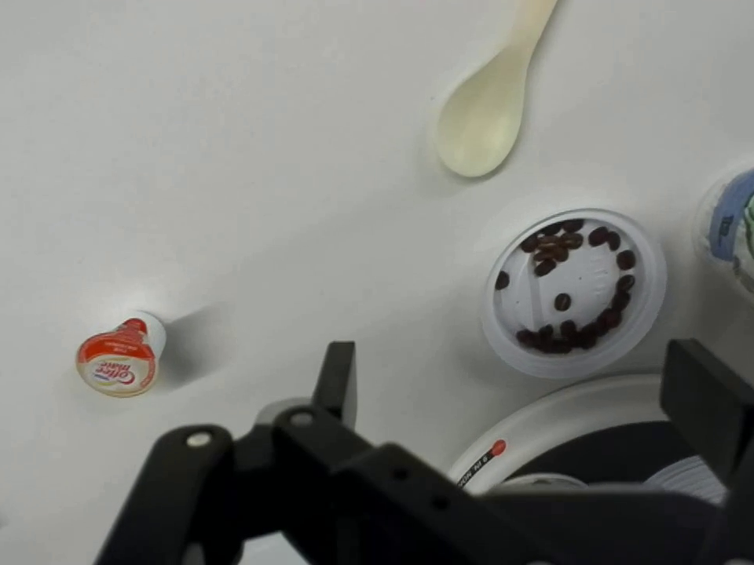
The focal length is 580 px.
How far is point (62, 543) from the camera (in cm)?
33.7
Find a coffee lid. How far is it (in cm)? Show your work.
Pixel: (591, 280)
Edge pixels: (496, 355), (646, 233)
Size in the image = sqrt((646 - 496)^2 + (355 - 233)^2) = 193 px
Physical size: about 9.5 cm
Depth = focal length * physical size / size in the image = 580 * 9.5 / 193 = 28.5 cm
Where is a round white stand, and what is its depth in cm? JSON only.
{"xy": [565, 409], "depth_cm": 30.8}
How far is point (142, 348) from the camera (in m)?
0.25
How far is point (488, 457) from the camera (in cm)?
30.9
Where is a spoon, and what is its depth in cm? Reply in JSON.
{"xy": [484, 118], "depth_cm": 24.6}
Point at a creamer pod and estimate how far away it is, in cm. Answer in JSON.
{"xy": [121, 357], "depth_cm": 25.3}
